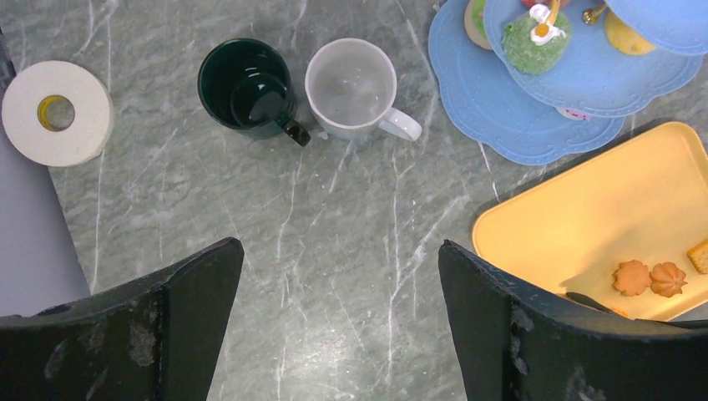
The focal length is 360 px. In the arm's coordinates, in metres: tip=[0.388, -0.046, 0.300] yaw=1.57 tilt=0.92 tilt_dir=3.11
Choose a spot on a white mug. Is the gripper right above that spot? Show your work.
White mug: pixel (350, 77)
Going straight down, the gripper lands at: (339, 225)
Offset right in the image ≈ 0.010 m
Offset up in the image ≈ 0.168 m
Image right, in the arm's axes = (cos(yaw), sin(yaw)) = (cos(1.57), sin(1.57)) = (0.001, 1.000)
Image up, in the arm's axes = (-sin(yaw), cos(yaw)) = (-1.000, 0.001)
Move = offset right * image right + offset up * image up = 0.010 * (0.001, 1.000) + 0.168 * (-1.000, 0.001) = (-0.168, 0.010) m
New position = tip + move = (0.388, -0.046) + (-0.168, 0.010) = (0.220, -0.036) m
Distance to move = sqrt((-0.168)^2 + 0.010^2) = 0.168 m
Lined up (within 0.02 m)? 0.168 >= 0.02, so no
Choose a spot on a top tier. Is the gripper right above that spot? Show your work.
Top tier: pixel (670, 22)
Going straight down, the gripper lands at: (339, 225)
Offset right in the image ≈ 0.217 m
Offset up in the image ≈ 0.141 m
Image right, in the arm's axes = (cos(yaw), sin(yaw)) = (cos(1.57), sin(1.57)) = (0.001, 1.000)
Image up, in the arm's axes = (-sin(yaw), cos(yaw)) = (-1.000, 0.001)
Move = offset right * image right + offset up * image up = 0.217 * (0.001, 1.000) + 0.141 * (-1.000, 0.001) = (-0.141, 0.217) m
New position = tip + move = (0.388, -0.046) + (-0.141, 0.217) = (0.247, 0.171) m
Distance to move = sqrt((-0.141)^2 + 0.217^2) = 0.259 m
Lined up (within 0.02 m)? 0.259 >= 0.02, so no
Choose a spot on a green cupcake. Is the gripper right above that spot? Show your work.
Green cupcake: pixel (534, 58)
Going straight down, the gripper lands at: (339, 225)
Offset right in the image ≈ 0.171 m
Offset up in the image ≈ 0.152 m
Image right, in the arm's axes = (cos(yaw), sin(yaw)) = (cos(1.57), sin(1.57)) = (0.001, 1.000)
Image up, in the arm's axes = (-sin(yaw), cos(yaw)) = (-1.000, 0.001)
Move = offset right * image right + offset up * image up = 0.171 * (0.001, 1.000) + 0.152 * (-1.000, 0.001) = (-0.152, 0.171) m
New position = tip + move = (0.388, -0.046) + (-0.152, 0.171) = (0.236, 0.125) m
Distance to move = sqrt((-0.152)^2 + 0.171^2) = 0.229 m
Lined up (within 0.02 m)? 0.229 >= 0.02, so no
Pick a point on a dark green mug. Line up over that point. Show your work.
Dark green mug: pixel (246, 96)
Going straight down, the gripper lands at: (339, 225)
Offset right in the image ≈ -0.110 m
Offset up in the image ≈ 0.150 m
Image right, in the arm's axes = (cos(yaw), sin(yaw)) = (cos(1.57), sin(1.57)) = (0.001, 1.000)
Image up, in the arm's axes = (-sin(yaw), cos(yaw)) = (-1.000, 0.001)
Move = offset right * image right + offset up * image up = -0.110 * (0.001, 1.000) + 0.150 * (-1.000, 0.001) = (-0.150, -0.110) m
New position = tip + move = (0.388, -0.046) + (-0.150, -0.110) = (0.238, -0.156) m
Distance to move = sqrt((-0.150)^2 + (-0.110)^2) = 0.186 m
Lined up before the move (within 0.02 m)? 0.186 >= 0.02, so no
